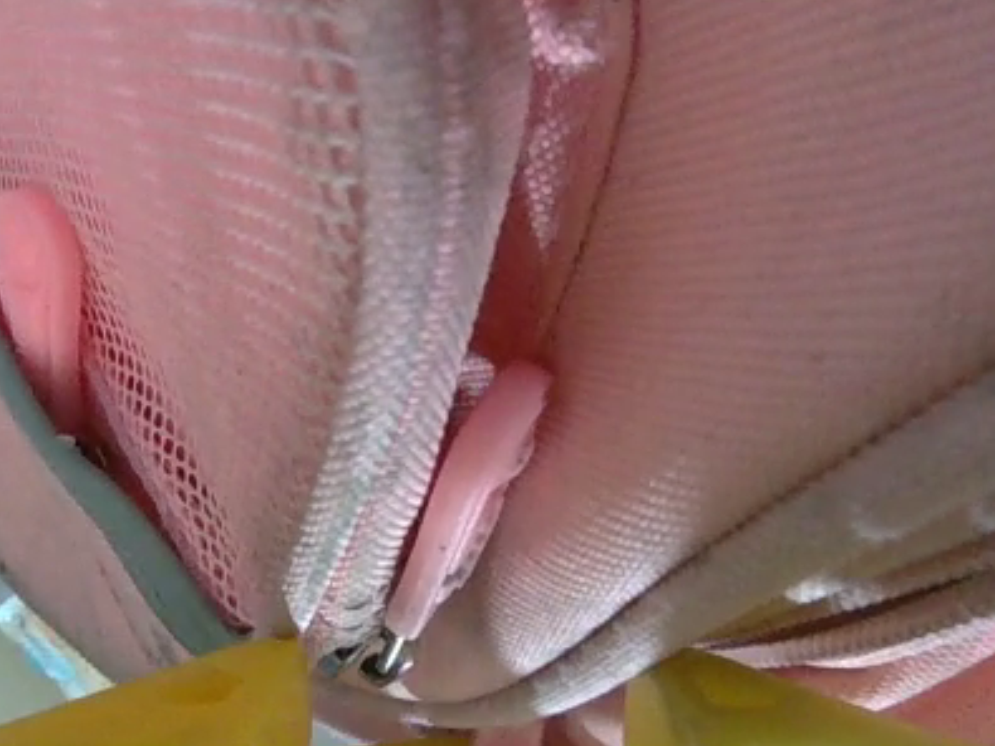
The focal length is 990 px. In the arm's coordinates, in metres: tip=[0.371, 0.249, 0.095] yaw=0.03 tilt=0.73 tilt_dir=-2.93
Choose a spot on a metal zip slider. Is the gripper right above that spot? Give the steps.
Metal zip slider: pixel (381, 661)
Where the gripper would land: (487, 671)
Offset right in the image: about -0.010 m
Offset up in the image: about -0.004 m
Image right, in the arm's axes = (cos(yaw), sin(yaw)) = (cos(0.03), sin(0.03)) = (1.000, 0.030)
Image up, in the arm's axes = (-sin(yaw), cos(yaw)) = (-0.030, 1.000)
Move = offset right * image right + offset up * image up = -0.010 * (1.000, 0.030) + (-0.004) * (-0.030, 1.000) = (-0.010, -0.004) m
Target = tip + move = (0.371, 0.249) + (-0.010, -0.004) = (0.361, 0.245) m
Distance to move = sqrt((-0.010)^2 + (-0.004)^2) = 0.011 m
Lined up (within 0.02 m)? 0.011 < 0.02, so yes
